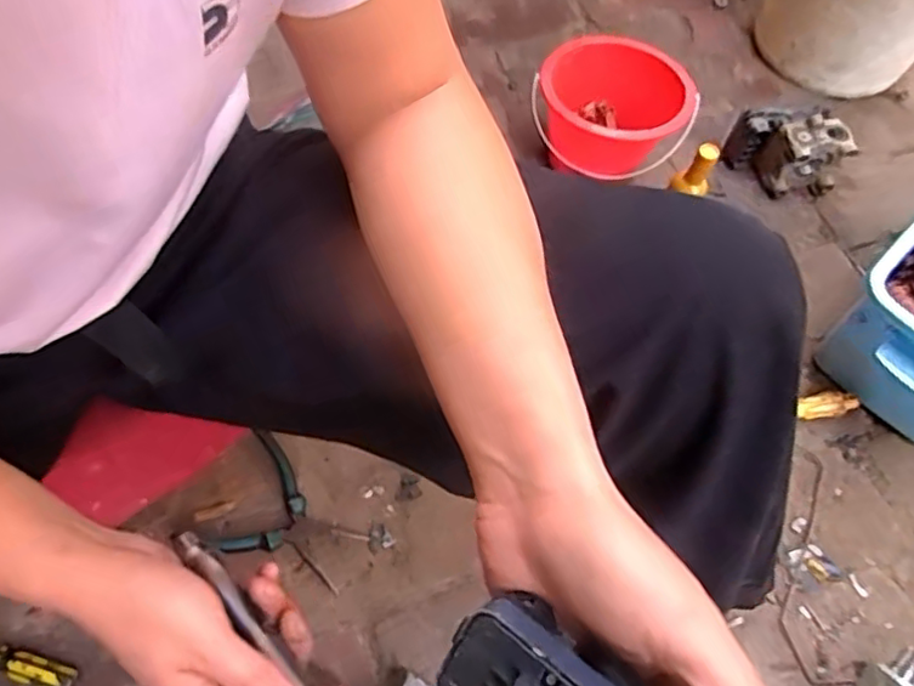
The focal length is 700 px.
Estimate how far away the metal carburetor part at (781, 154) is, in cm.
91.2
